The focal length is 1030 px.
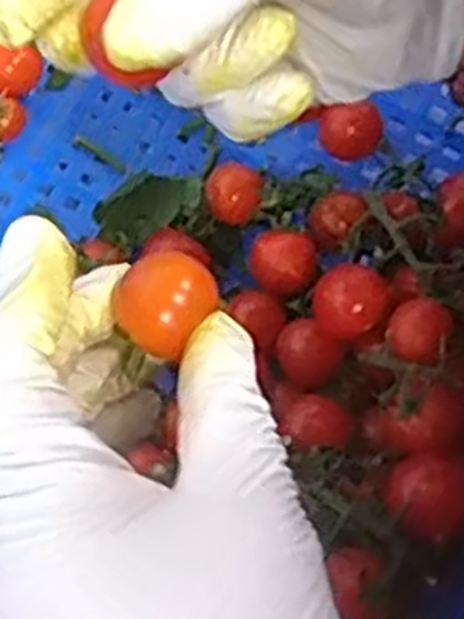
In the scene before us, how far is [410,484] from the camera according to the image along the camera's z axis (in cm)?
34.2

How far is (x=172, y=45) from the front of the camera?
24.6 cm

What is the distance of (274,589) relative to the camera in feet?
0.682

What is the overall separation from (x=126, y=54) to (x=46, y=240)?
5.0 centimetres

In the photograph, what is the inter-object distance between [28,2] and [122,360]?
3.82 inches

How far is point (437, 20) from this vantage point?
0.267 metres

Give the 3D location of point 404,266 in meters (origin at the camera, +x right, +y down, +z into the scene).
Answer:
(0.064, -0.017, 0.390)

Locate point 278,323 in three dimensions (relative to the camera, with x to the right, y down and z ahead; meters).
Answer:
(0.018, 0.005, 0.412)

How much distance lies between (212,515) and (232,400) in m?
0.029

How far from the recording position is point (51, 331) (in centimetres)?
22.3

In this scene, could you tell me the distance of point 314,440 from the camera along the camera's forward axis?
380mm

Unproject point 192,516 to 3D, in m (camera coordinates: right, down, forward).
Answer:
(-0.008, 0.042, 0.211)

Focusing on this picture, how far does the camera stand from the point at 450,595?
36.4 centimetres

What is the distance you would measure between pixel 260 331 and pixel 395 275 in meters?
0.059

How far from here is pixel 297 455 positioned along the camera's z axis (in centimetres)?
37.3

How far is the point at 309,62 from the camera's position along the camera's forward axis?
288 mm
